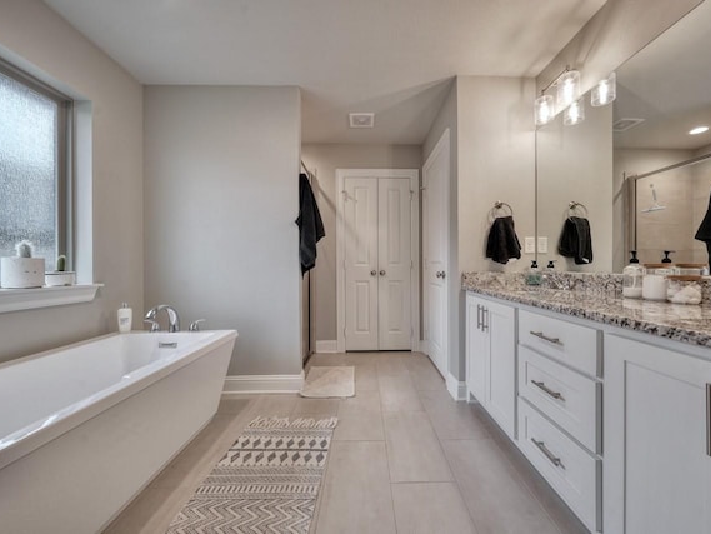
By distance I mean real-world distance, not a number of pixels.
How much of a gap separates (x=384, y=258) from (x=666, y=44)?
2.74 meters

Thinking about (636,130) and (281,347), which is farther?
(281,347)

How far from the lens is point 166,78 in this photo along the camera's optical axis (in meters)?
2.52

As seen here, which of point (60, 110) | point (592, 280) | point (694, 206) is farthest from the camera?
point (60, 110)

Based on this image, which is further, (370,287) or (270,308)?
(370,287)

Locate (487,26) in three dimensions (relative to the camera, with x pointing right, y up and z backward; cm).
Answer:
(78, 141, -188)

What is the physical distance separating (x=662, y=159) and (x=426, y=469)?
1.77m

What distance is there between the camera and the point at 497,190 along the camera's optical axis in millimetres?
2351

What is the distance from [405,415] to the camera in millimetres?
2162

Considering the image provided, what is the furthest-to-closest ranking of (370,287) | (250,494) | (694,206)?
(370,287) > (250,494) > (694,206)

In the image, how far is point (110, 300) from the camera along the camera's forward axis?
2307mm

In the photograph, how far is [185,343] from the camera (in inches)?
82.1

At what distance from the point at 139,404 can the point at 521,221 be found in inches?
97.0

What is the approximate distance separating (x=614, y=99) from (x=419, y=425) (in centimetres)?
213

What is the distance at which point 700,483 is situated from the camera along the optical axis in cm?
70

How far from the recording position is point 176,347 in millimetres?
2087

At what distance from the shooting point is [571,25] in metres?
1.87

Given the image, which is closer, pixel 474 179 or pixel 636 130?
pixel 636 130

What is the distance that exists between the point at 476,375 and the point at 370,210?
7.27ft

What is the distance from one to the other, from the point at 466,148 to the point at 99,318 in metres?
2.77

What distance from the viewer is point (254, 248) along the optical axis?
261 cm

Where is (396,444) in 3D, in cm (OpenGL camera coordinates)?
(24, -100, -182)

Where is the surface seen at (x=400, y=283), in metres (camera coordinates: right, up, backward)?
(0.53, -0.19, -3.76)
